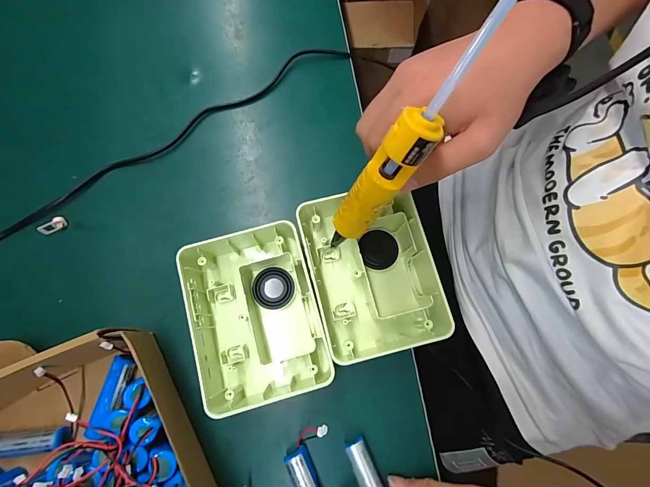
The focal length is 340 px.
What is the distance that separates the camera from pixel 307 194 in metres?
0.351

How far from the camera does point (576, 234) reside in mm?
289

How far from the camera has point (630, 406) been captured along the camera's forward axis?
12.99 inches

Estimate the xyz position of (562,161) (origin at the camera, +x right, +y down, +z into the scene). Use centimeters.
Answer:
(21.3, -7.4, 30.8)

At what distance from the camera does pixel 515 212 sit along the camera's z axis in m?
0.345

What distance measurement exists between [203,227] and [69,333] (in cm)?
15.8

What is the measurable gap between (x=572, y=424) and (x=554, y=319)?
12.9 cm

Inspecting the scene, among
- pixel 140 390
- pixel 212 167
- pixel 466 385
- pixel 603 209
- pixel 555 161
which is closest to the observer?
pixel 140 390

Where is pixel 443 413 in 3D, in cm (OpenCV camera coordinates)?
(14.2, 20.5, 41.5)

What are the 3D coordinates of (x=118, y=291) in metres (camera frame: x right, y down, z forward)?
(-0.200, 0.046, 0.333)

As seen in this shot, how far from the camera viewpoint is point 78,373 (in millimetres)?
309

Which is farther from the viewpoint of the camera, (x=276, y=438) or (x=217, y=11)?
(x=217, y=11)

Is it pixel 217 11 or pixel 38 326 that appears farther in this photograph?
pixel 217 11

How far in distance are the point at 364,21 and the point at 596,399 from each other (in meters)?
0.987

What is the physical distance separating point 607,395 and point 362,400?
0.775 feet

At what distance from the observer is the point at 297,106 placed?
379mm

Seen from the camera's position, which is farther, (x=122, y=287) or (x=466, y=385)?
(x=466, y=385)

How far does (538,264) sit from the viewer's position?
1.021 feet

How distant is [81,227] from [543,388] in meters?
0.501

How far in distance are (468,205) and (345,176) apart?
0.146 metres

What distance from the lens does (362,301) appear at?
33.0cm

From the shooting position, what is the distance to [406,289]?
0.339 m

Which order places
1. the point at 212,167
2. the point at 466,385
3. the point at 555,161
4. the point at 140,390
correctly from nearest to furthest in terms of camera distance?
the point at 140,390
the point at 555,161
the point at 212,167
the point at 466,385
